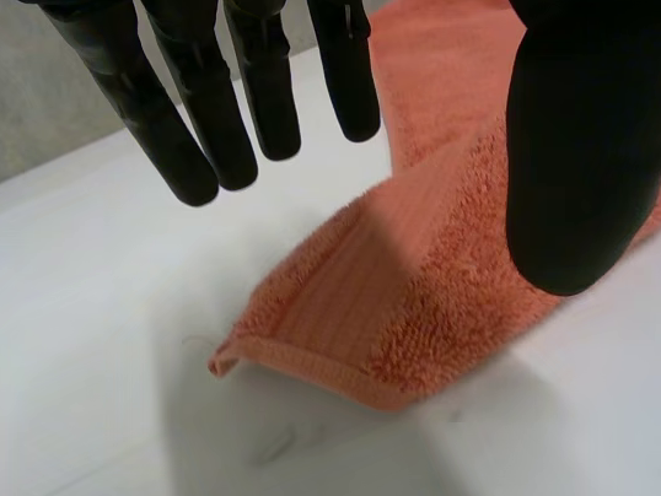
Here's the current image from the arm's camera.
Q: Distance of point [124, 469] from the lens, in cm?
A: 24
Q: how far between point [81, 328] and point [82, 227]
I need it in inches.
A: 6
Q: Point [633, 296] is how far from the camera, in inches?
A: 9
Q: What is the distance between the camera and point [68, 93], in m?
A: 0.58
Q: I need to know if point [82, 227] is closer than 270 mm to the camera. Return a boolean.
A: False
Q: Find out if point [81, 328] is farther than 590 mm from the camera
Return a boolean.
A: False
